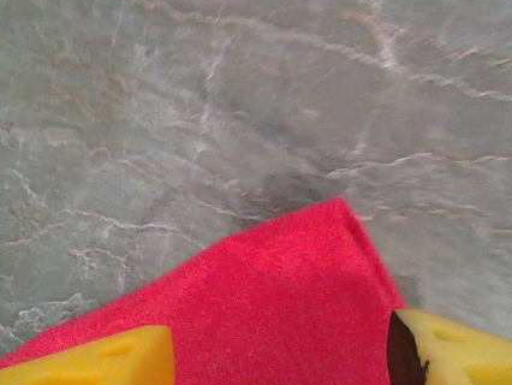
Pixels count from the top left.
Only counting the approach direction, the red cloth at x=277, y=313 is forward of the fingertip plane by 1.9 cm.
